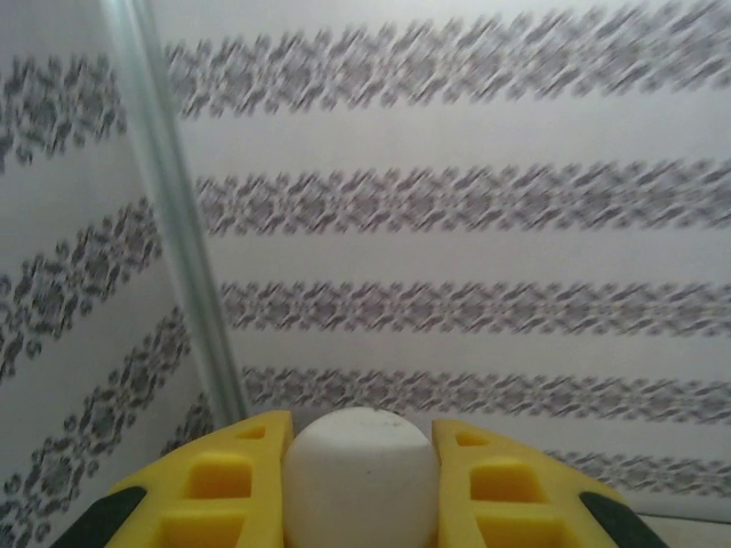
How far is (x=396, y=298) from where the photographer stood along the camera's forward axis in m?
0.546

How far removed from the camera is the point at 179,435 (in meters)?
0.546

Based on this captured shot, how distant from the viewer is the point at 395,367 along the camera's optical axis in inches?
23.45

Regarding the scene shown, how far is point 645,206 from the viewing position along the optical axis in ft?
1.488

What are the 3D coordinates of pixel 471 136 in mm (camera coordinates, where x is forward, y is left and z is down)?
(446, -113, -141)

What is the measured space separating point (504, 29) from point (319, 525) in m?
0.442

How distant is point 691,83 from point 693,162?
0.242ft

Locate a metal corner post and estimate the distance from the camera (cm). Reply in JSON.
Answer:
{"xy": [184, 252], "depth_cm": 52.1}

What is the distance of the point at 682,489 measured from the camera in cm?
62.2

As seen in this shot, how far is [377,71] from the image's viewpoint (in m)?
0.430

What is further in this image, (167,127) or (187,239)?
(187,239)

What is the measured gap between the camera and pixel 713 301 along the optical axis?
49.1 cm

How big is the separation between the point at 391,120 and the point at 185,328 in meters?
0.347

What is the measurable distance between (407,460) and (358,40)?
0.428m

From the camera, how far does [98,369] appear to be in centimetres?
40.9

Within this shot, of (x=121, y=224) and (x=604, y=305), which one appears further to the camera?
(x=604, y=305)

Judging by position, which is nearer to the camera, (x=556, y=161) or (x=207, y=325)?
(x=556, y=161)

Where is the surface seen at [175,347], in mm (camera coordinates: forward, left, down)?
(533, 217, 83)
